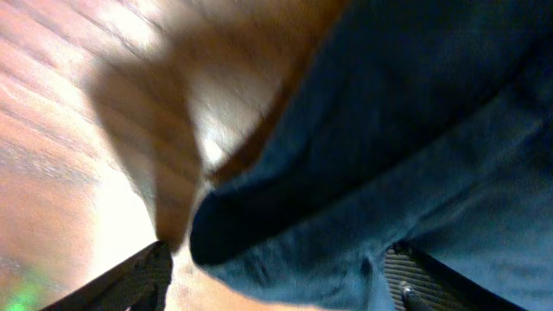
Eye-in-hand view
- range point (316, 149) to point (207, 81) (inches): 1.2
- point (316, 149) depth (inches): 2.9
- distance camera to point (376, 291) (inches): 4.4
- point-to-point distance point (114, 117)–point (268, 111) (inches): 1.4
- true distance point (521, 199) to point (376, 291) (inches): 2.4
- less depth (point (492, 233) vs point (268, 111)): point (268, 111)
